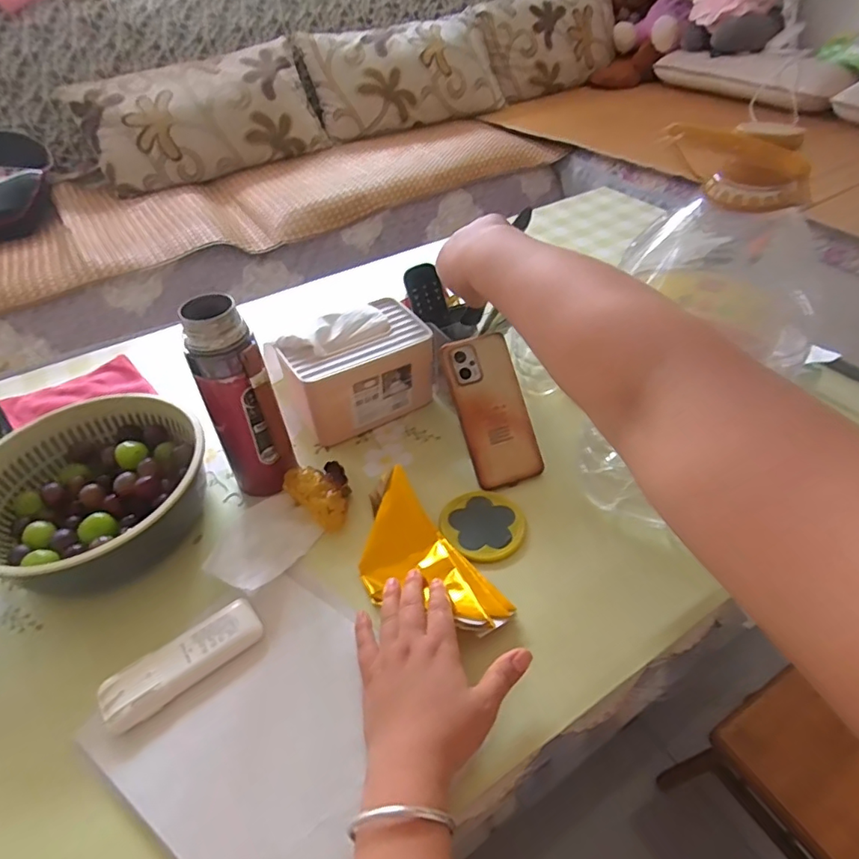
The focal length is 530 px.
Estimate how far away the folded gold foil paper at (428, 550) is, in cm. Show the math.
Edge pixels: (388, 474), (508, 621)
True size across the view ≈ 17.5 cm
Size in pixels = √((508 - 388)² + (621 - 474)²) = 190 px
Depth = focal length · true size / size in pixels = 530 · 17.5 / 190 = 48.8 cm
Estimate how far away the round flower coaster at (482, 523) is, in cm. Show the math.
Edge pixels: (439, 527), (526, 527)
True size across the view ≈ 8.7 cm
Size in pixels = 526 - 439 = 87 px
Depth = focal length · true size / size in pixels = 530 · 8.7 / 87 = 53.0 cm
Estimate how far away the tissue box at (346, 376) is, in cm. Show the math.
Edge pixels: (289, 399), (433, 342)
True size across the view ≈ 18.7 cm
Size in pixels = √((433 - 289)² + (399 - 342)²) = 155 px
Depth = focal length · true size / size in pixels = 530 · 18.7 / 155 = 63.9 cm
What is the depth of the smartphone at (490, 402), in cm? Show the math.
Edge pixels: (467, 339), (514, 485)
True size across the view ≈ 16.7 cm
Size in pixels = √((514 - 467)² + (485 - 339)²) = 153 px
Depth = focal length · true size / size in pixels = 530 · 16.7 / 153 = 57.8 cm
